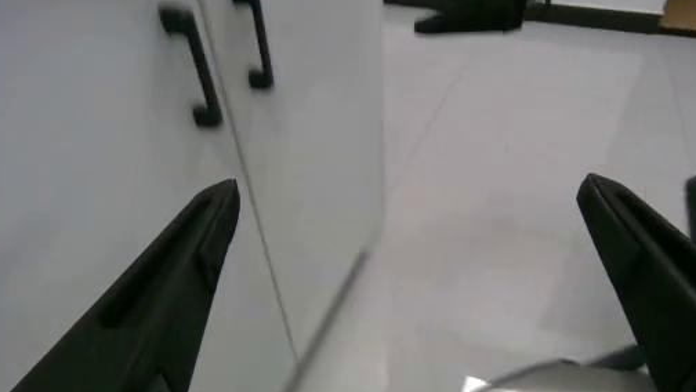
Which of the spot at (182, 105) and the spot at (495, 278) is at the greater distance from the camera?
spot at (495, 278)
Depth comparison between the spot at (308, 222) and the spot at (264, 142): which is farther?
spot at (308, 222)
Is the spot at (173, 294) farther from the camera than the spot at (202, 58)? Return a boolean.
false
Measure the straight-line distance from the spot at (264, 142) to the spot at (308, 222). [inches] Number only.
7.1
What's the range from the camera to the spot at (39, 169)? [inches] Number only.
11.7
